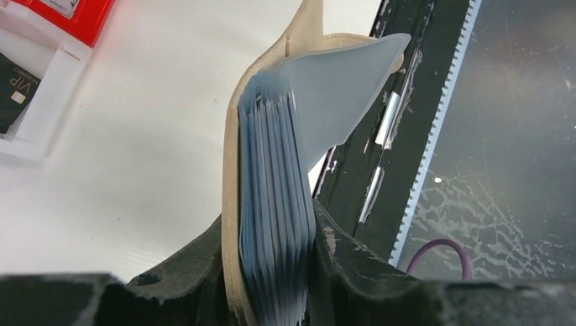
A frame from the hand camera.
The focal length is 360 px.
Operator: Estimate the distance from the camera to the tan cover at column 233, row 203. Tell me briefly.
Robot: 9.7 centimeters, roughly.
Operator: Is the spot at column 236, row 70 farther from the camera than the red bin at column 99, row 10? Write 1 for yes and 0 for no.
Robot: 1
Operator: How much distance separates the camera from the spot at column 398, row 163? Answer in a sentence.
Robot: That's 45.1 centimeters.
